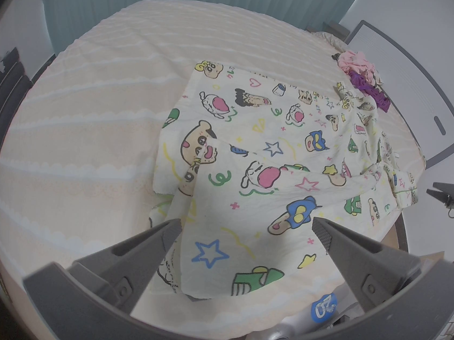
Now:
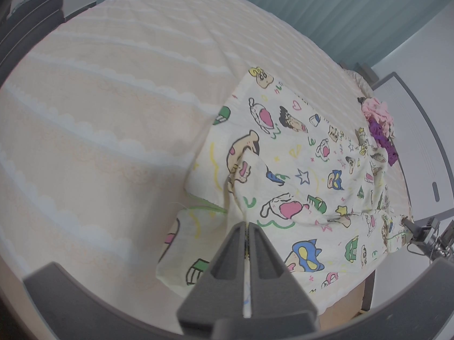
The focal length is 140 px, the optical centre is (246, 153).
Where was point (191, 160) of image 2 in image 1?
[151, 164]
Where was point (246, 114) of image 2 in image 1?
[197, 108]
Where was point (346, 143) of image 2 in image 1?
[323, 102]
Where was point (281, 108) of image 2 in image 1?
[237, 90]
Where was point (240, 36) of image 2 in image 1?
[186, 38]
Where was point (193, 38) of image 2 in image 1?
[140, 59]
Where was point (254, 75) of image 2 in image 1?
[201, 70]
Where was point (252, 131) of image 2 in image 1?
[201, 121]
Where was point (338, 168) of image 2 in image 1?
[317, 129]
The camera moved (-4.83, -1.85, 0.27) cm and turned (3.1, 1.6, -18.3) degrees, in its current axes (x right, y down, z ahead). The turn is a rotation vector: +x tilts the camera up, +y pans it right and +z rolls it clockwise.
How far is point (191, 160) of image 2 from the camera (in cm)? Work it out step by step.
Match in image 1: (151, 164)
Lens distortion: too large to triangulate
Depth ~ 12.3 cm
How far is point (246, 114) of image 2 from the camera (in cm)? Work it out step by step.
Match in image 1: (197, 108)
Lens distortion: small
Corrected for the turn = (197, 108) rotated by (-3.1, -1.6, 18.3) degrees = (209, 102)
Disparity in x = 209 - 246 = -37 px
Pixels from centre = 209 - 246 = -37 px
Depth = (focal length * move right - pixels from centre * move ahead) / disparity = (140 * (-4.83) - (-37) * 0.27) / (-37) = (-676.2 - (-9.99)) / (-37) = -666.21 / (-37) = 18.0 cm
